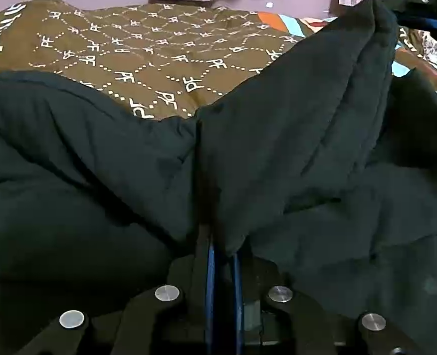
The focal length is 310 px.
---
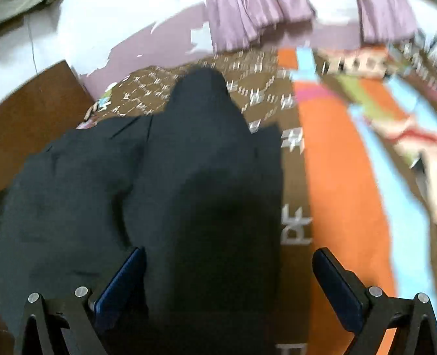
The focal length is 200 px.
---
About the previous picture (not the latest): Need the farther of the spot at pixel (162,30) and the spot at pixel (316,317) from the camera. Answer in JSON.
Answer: {"answer": "spot at pixel (162,30)"}
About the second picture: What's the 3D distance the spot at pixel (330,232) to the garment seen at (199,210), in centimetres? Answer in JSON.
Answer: {"answer_cm": 10}
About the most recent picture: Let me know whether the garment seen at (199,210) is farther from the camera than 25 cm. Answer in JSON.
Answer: {"answer": false}
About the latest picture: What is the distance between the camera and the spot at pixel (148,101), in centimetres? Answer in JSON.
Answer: {"answer_cm": 52}
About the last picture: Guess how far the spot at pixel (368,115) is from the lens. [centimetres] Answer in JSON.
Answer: {"answer_cm": 32}
